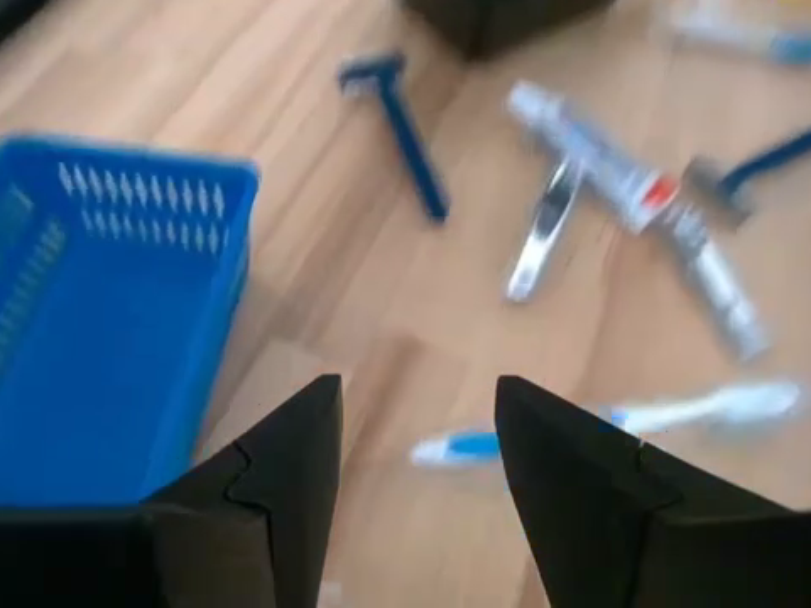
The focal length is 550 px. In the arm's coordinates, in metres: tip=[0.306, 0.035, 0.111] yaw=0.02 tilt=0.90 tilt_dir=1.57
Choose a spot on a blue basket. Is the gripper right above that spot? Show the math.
Blue basket: at (21, 396)
Going straight down, the gripper lands at: (394, 520)
Gap right in the image ≈ -0.157 m
Gap up in the image ≈ 0.048 m
Image right, in the arm's axes = (cos(yaw), sin(yaw)) = (cos(0.02), sin(0.02)) = (1.000, 0.020)
Image up, in the arm's axes = (-sin(yaw), cos(yaw)) = (-0.020, 1.000)
Move = gap right · image right + gap up · image up = -0.157 · (1.000, 0.020) + 0.048 · (-0.020, 1.000) = (-0.158, 0.045) m
Target = tip + move = (0.306, 0.035) + (-0.158, 0.045) = (0.148, 0.080) m
Length of the move = √((-0.158)² + 0.045²) = 0.164 m
Lined up (within 0.02 m)? 0.164 ≥ 0.02, so no
